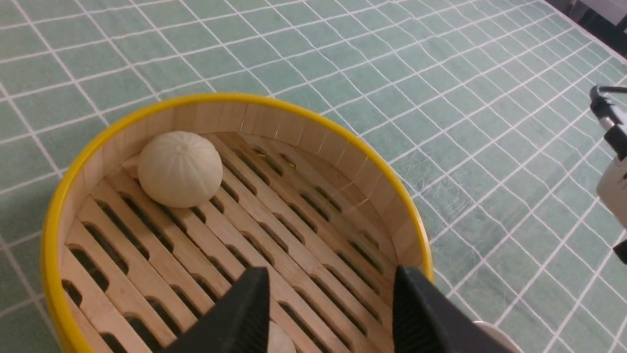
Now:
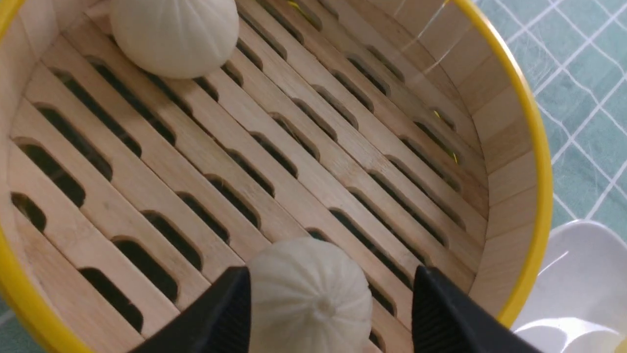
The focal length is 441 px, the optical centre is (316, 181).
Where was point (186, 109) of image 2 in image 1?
[182, 228]
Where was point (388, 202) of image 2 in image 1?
[323, 299]
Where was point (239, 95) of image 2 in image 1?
[220, 219]
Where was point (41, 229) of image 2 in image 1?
[78, 304]
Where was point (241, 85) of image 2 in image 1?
[222, 212]
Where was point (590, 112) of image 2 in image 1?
[500, 239]
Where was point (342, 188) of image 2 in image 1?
[289, 287]
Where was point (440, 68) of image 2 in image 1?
[369, 203]
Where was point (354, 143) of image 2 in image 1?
[301, 255]
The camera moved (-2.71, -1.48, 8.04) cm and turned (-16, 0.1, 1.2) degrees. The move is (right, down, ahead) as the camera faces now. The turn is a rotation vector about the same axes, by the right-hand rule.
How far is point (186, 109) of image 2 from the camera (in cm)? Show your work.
Same point in image 1: (182, 228)
Lens distortion: small
Corrected for the turn = (182, 228) rotated by (16, -0.1, -1.2) degrees = (180, 107)
Parallax in x = 180 - 186 = -6 px, too small to triangulate
Estimated depth ≈ 18.2 cm
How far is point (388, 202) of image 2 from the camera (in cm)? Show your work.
Same point in image 1: (323, 299)
Lens distortion: small
Corrected for the turn = (323, 299) rotated by (16, -0.1, -1.2) degrees = (323, 173)
Parallax in x = 323 - 388 = -65 px
Pixels from centre = 323 - 316 = 7 px
Depth = (focal length * move right - pixels from centre * move ahead) / parallax = (441 * (-2.71) - 7 * 8.04) / (-65) = (-1195.11 - 56.28) / (-65) = -1251.39 / (-65) = 19.3 cm
